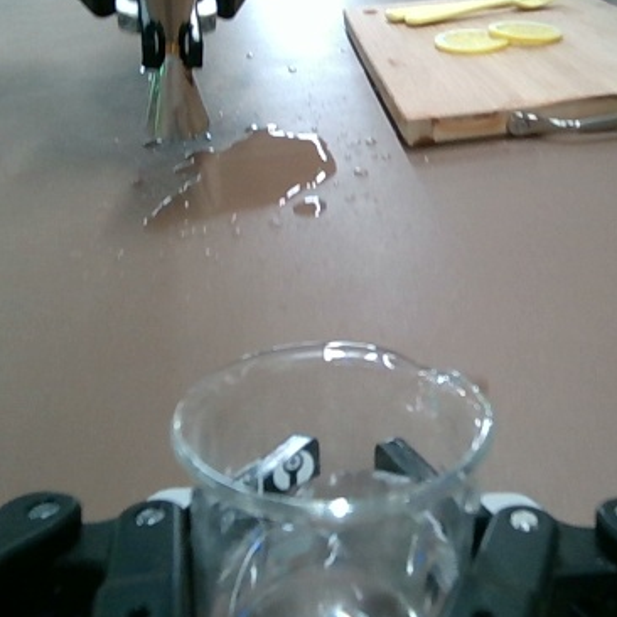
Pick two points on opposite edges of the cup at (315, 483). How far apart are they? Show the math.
Real size ~ 4.8 cm
Opposite edges: (194, 483), (472, 483)
Size in pixels = 472 - 194 = 278 px
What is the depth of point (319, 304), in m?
0.26
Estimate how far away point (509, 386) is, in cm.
21.0
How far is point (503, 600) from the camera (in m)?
0.09
